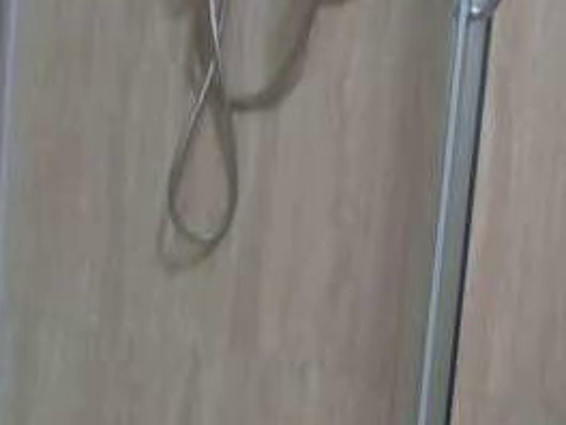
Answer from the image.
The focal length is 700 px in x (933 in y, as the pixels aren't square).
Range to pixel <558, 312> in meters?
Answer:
1.28 m.
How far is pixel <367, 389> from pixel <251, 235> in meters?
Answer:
0.31 m.
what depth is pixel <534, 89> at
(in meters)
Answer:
1.32 m.
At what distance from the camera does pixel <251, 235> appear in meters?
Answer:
1.36 m.
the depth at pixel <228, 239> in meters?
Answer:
1.37 m.
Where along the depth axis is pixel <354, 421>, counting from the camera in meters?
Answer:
1.31 m.
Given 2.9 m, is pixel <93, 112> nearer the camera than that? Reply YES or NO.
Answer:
YES.
